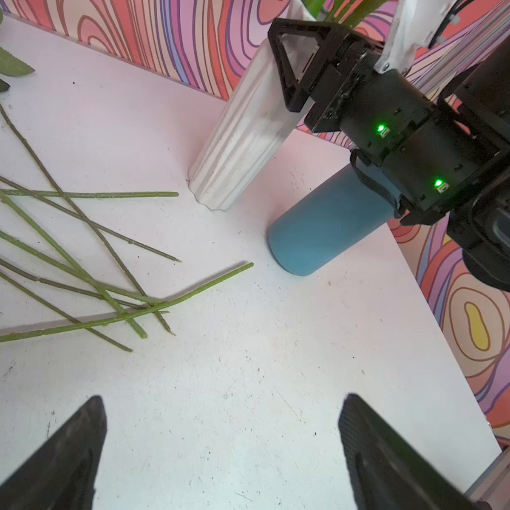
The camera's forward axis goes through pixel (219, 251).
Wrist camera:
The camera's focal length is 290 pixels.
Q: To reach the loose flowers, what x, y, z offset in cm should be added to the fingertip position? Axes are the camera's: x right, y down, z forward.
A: (-18.1, -5.3, 18.0)
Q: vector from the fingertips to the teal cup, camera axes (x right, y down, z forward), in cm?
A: (13.3, -8.1, 28.5)
